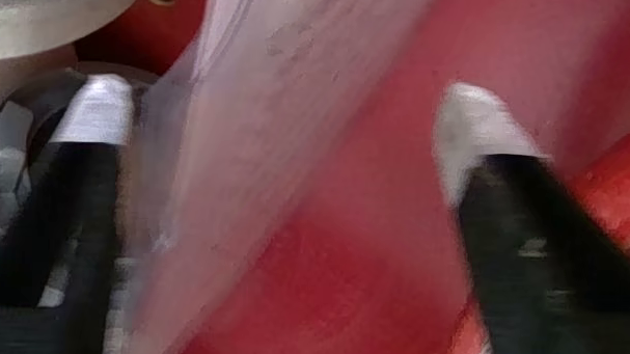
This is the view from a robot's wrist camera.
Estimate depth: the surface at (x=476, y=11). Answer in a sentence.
The z-distance from the camera to the surface at (x=476, y=11) is 19.9 centimetres.
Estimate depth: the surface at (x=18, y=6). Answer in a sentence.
The z-distance from the camera to the surface at (x=18, y=6) is 14.1 centimetres.
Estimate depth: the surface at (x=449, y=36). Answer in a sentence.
The z-distance from the camera to the surface at (x=449, y=36) is 20.8 centimetres.
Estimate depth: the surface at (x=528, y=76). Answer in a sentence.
The z-distance from the camera to the surface at (x=528, y=76) is 20.4 centimetres.
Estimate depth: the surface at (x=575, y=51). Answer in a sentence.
The z-distance from the camera to the surface at (x=575, y=51) is 19.3 centimetres.
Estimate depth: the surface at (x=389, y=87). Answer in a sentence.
The z-distance from the camera to the surface at (x=389, y=87) is 23.2 centimetres.
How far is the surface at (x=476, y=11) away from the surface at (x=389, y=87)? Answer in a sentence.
The actual distance between the surface at (x=476, y=11) and the surface at (x=389, y=87) is close to 4.3 centimetres.
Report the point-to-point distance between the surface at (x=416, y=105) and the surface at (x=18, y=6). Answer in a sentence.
The distance separating the surface at (x=416, y=105) and the surface at (x=18, y=6) is roughly 13.3 centimetres.
